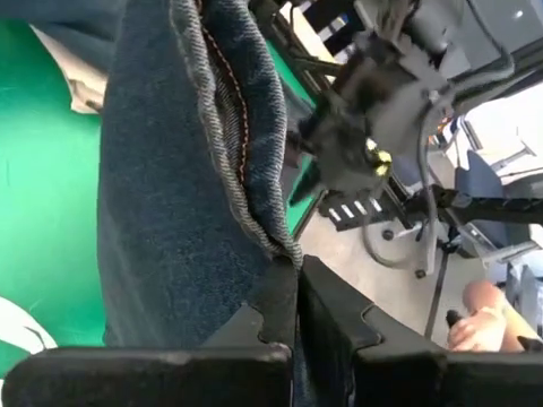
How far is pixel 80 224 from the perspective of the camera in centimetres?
44.6

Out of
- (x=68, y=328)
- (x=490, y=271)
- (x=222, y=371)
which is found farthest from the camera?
(x=490, y=271)

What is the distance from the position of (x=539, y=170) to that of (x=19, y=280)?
2.728 meters

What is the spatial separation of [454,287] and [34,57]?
301.5cm

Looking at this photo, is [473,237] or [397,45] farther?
[473,237]

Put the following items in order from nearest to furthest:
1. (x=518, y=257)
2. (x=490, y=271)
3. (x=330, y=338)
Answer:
(x=330, y=338) < (x=518, y=257) < (x=490, y=271)

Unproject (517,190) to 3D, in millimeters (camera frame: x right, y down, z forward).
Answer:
(1542, -81, 2375)

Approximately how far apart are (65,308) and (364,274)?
195.5 cm

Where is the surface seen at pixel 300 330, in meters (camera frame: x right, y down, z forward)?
(0.007, 0.031, 0.088)

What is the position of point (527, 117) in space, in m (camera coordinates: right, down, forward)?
(1.510, -0.511, 2.238)

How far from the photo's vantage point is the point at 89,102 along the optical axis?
1.581 ft

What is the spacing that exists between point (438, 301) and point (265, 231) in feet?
9.403

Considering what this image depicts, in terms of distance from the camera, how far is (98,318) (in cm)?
43.4

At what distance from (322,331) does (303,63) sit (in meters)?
0.806

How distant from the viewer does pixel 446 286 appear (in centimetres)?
275.2

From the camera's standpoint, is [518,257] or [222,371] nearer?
[222,371]

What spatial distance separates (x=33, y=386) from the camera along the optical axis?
0.114 ft

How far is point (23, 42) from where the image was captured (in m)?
0.450

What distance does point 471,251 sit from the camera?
9.540ft

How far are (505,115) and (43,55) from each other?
2526 millimetres

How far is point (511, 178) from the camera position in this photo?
240.9 centimetres

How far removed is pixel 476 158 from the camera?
2261 millimetres

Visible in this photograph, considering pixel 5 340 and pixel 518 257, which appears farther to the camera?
pixel 518 257
